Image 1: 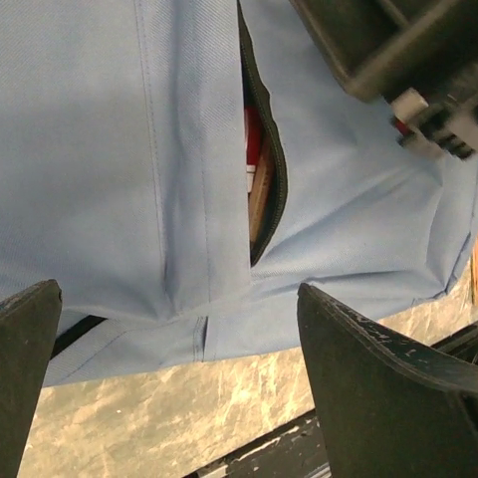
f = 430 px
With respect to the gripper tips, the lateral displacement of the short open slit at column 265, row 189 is 43 mm to the right.
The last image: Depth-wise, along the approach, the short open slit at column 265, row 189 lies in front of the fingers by 88 mm.
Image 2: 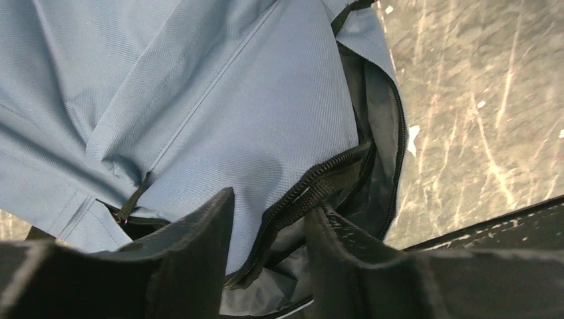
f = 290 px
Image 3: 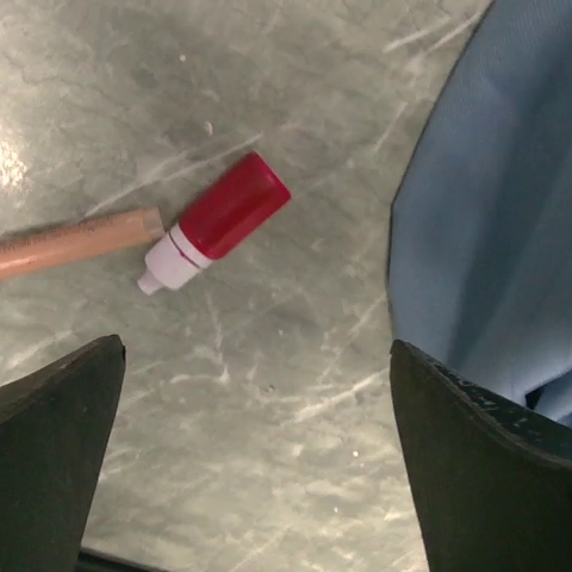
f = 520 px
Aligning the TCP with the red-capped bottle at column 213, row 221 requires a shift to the left.
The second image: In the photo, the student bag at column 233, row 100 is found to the left of the gripper.
